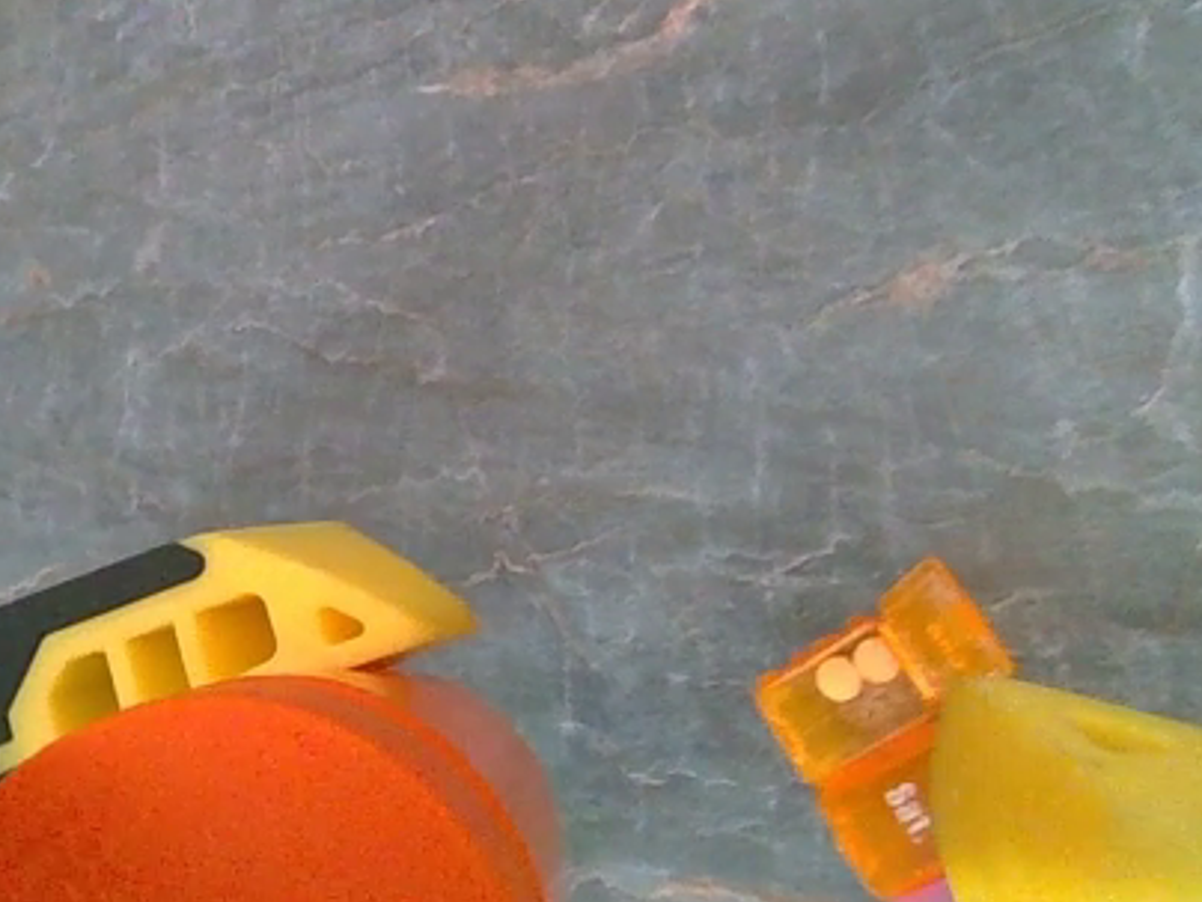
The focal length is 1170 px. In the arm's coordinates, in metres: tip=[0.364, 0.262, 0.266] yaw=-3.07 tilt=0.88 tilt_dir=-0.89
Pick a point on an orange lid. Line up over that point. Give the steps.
Orange lid: at (260, 849)
Where the gripper would land: (439, 734)
Gap right in the image: about -0.008 m
Gap up in the image: about -0.007 m
Image right, in the arm's axes = (cos(yaw), sin(yaw)) = (cos(-3.07), sin(-3.07)) = (-0.997, -0.072)
Image up, in the arm's axes = (-sin(yaw), cos(yaw)) = (0.072, -0.997)
Move = gap right * image right + gap up * image up = -0.008 * (-0.997, -0.072) + (-0.007) * (0.072, -0.997) = (0.007, 0.008) m
New position = tip + move = (0.364, 0.262) + (0.007, 0.008) = (0.371, 0.270) m
Length of the move = sqrt(0.007^2 + 0.008^2) = 0.011 m
Already lined up (within 0.02 m)? 0.011 < 0.02, so yes
